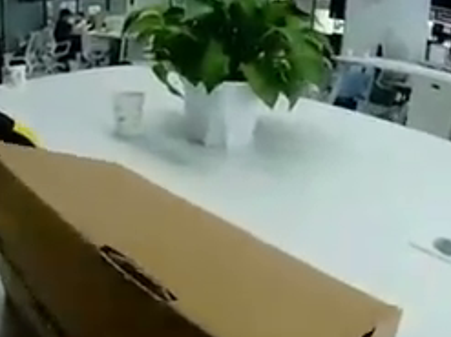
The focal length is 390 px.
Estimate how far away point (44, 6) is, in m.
5.65
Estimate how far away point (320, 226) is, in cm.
47.2
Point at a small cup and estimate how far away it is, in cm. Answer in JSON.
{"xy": [126, 102], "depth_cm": 75.6}
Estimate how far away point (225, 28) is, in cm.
60.1
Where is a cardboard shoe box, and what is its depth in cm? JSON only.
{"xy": [103, 248], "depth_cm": 13.4}
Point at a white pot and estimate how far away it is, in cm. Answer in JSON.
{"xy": [223, 115], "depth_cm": 69.5}
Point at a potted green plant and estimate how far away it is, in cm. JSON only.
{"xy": [243, 48], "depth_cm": 61.7}
